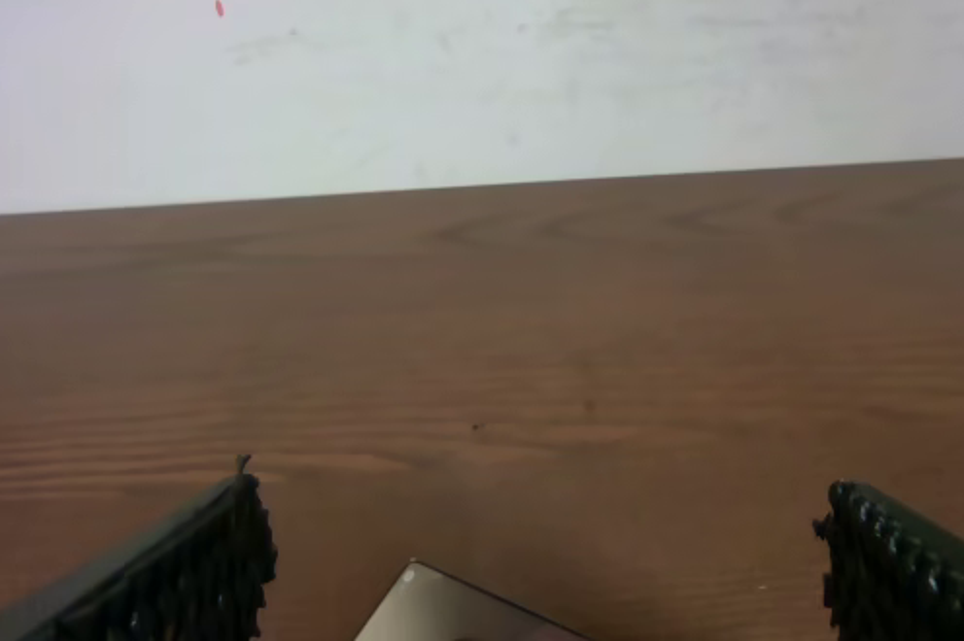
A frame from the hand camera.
Q1. If I want the fingers aimed exactly at the phone, how do I shift them without going forward? (in cm)
A1. Left by 5.0 cm; down by 15.0 cm

Q2. What's the approach-axis offset to the phone from the fingertips? (in cm)
A2. 9.8 cm

